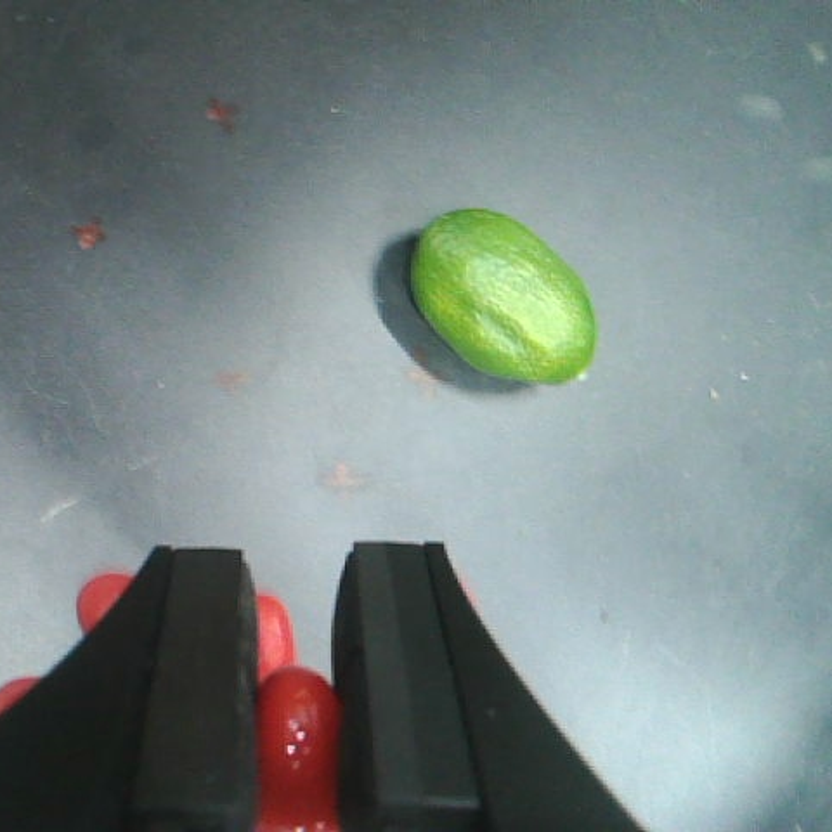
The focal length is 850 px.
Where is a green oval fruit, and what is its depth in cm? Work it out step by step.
Pixel: (500, 295)
Edge pixels: (429, 226), (578, 375)
Size in the image = √((578 - 429)² + (375 - 226)²) = 211 px
Physical size ≈ 8.1 cm
Distance from the camera = focal length · physical size / size in the image = 850 · 8.1 / 211 = 32.6 cm
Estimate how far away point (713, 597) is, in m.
0.368
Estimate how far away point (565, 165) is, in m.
0.378
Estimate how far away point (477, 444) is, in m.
0.355
